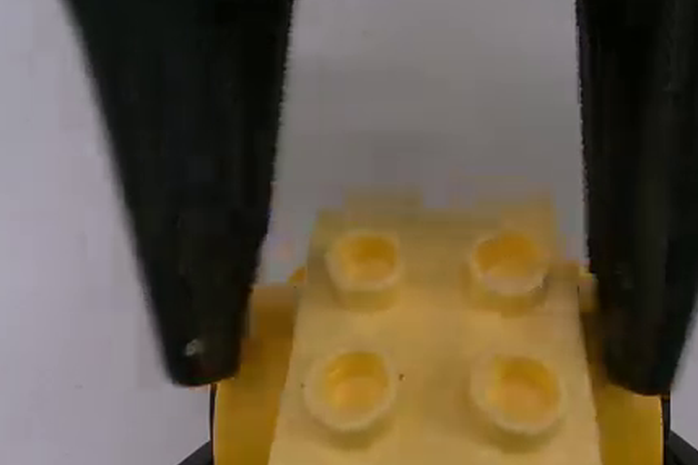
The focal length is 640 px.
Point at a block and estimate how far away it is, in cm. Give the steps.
Pixel: (440, 408)
Edge pixels: (290, 365), (588, 365)
Span in pixels = 588 - 290 = 298 px
True span ~ 3.3 cm
Distance from the camera = focal length * true span / span in pixels = 640 * 3.3 / 298 = 7.1 cm
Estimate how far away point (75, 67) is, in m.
0.171
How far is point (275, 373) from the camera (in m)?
0.076
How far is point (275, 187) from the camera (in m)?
0.142
